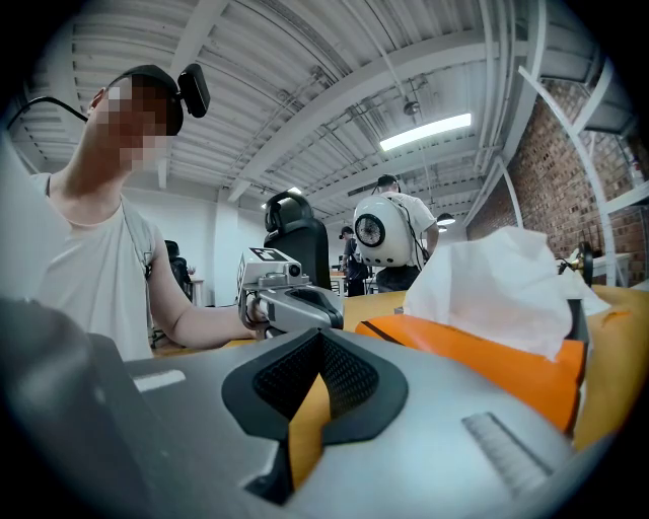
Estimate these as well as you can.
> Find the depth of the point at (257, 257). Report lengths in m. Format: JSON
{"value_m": 0.199}
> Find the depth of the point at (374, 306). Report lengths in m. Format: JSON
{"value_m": 0.494}
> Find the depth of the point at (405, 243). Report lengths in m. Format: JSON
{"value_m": 0.800}
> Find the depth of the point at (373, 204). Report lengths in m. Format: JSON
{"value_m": 0.838}
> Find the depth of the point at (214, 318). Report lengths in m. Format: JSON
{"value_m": 0.266}
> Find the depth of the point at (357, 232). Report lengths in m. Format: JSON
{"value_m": 0.890}
